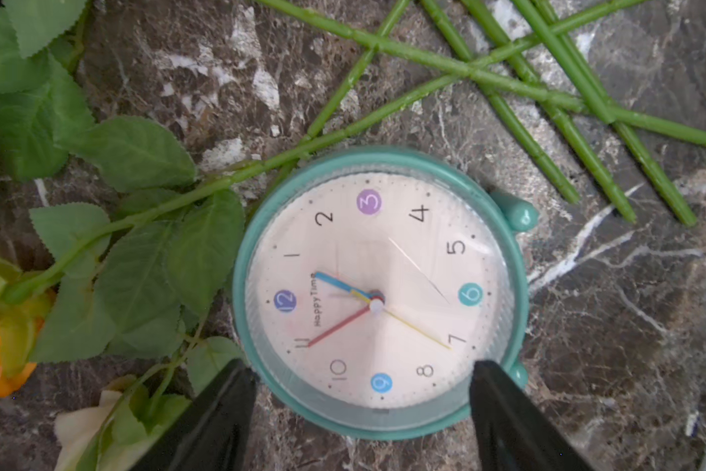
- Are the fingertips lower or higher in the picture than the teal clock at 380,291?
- Lower
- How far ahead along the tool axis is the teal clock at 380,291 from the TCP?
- Approximately 3.9cm
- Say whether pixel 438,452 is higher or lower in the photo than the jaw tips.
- Lower
